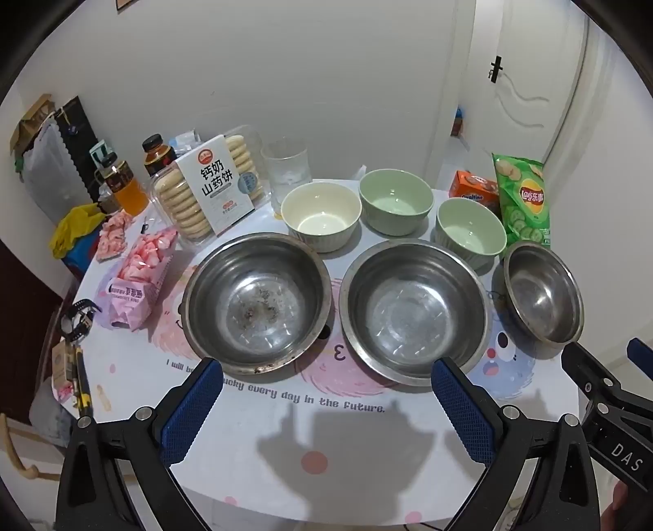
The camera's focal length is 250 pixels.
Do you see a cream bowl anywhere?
yes

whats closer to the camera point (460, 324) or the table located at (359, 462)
table located at (359, 462)

